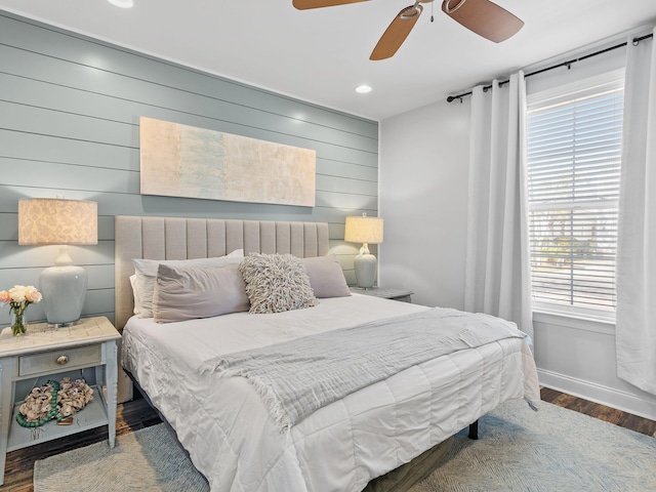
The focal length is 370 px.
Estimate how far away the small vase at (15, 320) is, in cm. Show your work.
Opposite edges: (14, 309), (14, 335)
True span ~ 14.5 cm
Span in the image = 335 - 309 = 26 px
Depth = focal length * true span / span in the image = 370 * 14.5 / 26 = 206.3 cm
